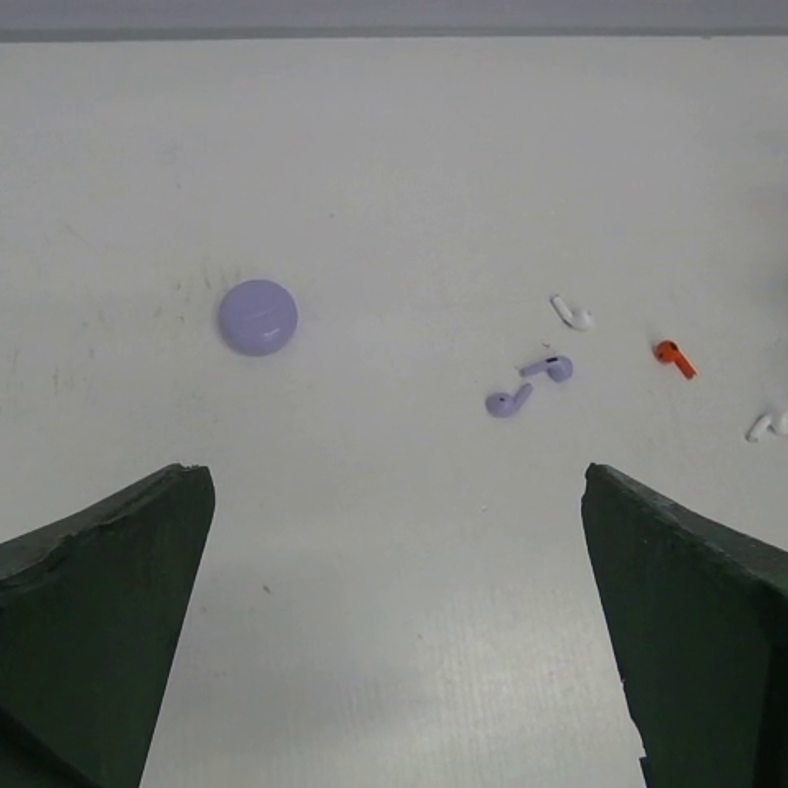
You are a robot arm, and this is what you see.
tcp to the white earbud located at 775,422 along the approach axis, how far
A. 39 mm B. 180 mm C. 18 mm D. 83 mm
B
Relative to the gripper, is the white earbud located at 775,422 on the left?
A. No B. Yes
A
